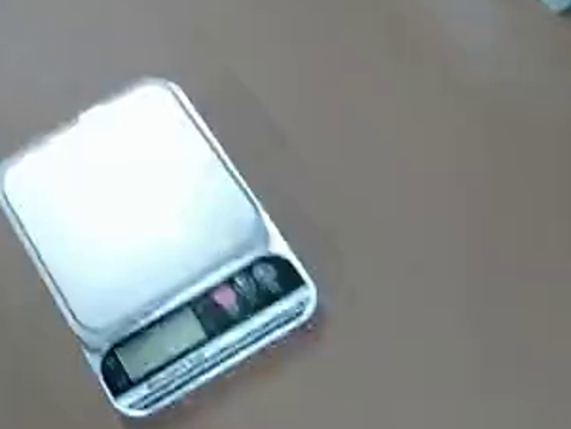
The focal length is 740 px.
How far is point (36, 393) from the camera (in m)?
0.487
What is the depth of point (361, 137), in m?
0.522
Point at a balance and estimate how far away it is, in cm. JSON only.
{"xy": [175, 279], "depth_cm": 46.5}
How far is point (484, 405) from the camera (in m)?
0.453
